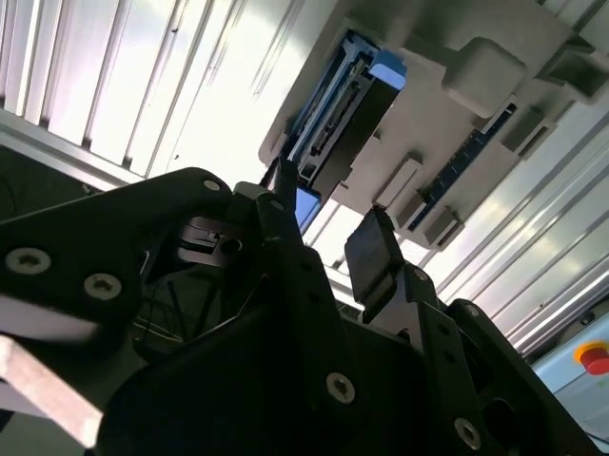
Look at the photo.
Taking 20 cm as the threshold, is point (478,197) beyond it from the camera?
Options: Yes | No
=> Yes
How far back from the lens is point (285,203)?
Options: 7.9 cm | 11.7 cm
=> 11.7 cm
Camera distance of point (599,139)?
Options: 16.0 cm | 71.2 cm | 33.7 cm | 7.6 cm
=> 33.7 cm
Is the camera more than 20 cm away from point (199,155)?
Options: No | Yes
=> Yes
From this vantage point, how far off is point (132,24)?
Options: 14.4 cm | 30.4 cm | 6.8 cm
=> 30.4 cm
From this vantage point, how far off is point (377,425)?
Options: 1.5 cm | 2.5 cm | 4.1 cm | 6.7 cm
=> 6.7 cm
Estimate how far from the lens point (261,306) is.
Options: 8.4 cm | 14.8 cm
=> 8.4 cm
